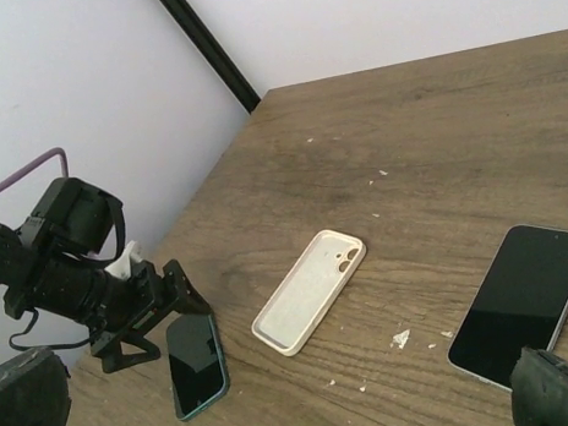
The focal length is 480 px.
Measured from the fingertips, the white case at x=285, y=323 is 17.5 inches away.
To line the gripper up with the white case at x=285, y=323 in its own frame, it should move 0.1 inches to the left and 10.6 inches down.
